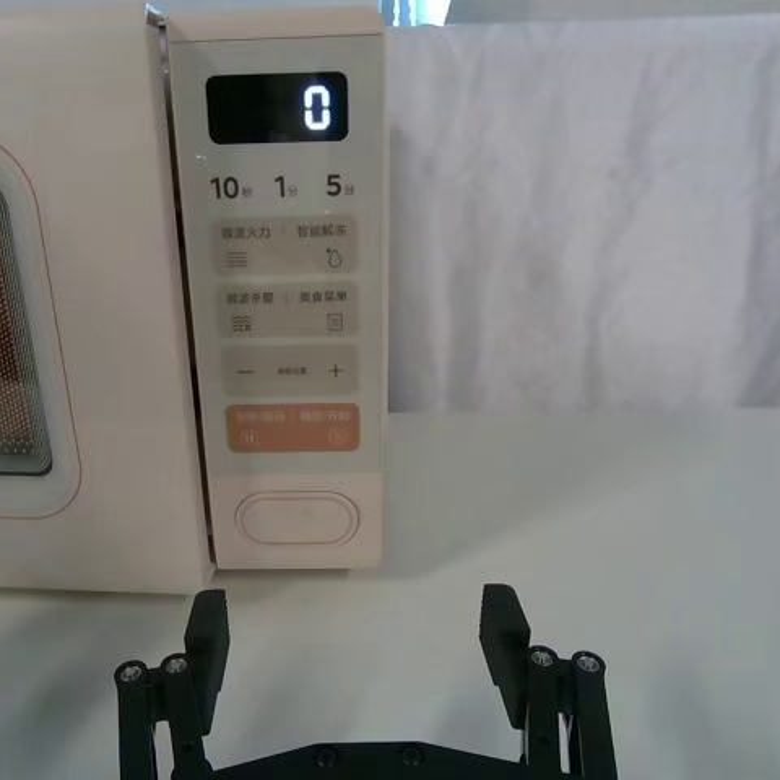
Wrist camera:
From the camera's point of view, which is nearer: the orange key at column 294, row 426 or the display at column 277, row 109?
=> the display
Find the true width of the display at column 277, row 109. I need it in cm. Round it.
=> about 2 cm
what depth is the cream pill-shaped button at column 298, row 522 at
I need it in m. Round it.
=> about 0.30 m
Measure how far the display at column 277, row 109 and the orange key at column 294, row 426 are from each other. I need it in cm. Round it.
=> about 13 cm
